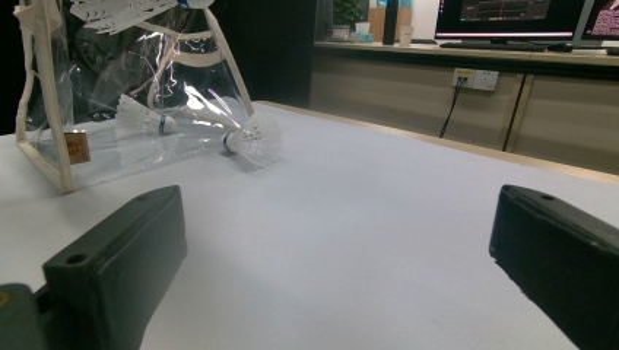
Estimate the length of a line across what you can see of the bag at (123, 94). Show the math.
Physical span ≈ 28.4 cm
Edges: (22, 96), (246, 93)
Span in pixels = √((246 − 22)² + (96 − 93)²) = 224 px
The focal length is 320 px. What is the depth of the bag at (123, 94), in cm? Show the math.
Depth = focal length × physical span ÷ span in pixels = 320 × 28.4 ÷ 224 = 40.6 cm
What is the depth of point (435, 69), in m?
1.401
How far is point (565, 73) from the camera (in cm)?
113.0
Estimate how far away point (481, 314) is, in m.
0.183
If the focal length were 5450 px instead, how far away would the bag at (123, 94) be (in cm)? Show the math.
Depth = focal length × physical span ÷ span in pixels = 5450 × 28.4 ÷ 224 = 691.0 cm
